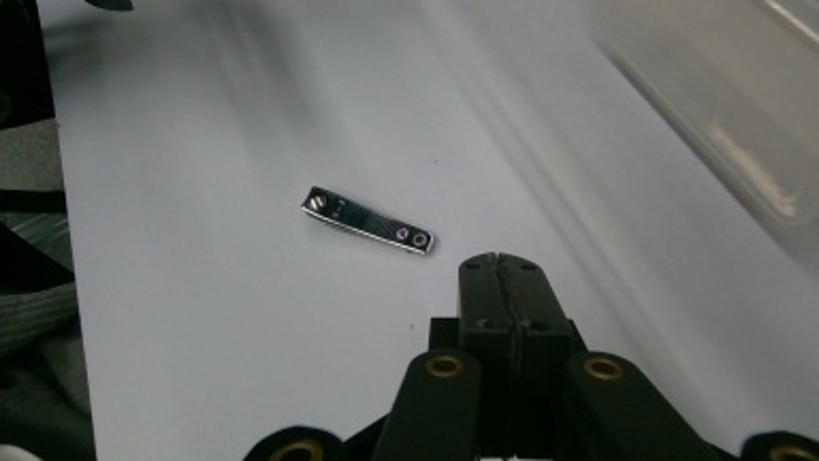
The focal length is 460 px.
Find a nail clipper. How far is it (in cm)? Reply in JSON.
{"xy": [365, 220], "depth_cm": 19.0}
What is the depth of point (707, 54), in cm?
19.4
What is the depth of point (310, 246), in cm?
20.1
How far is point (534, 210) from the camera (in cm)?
18.4
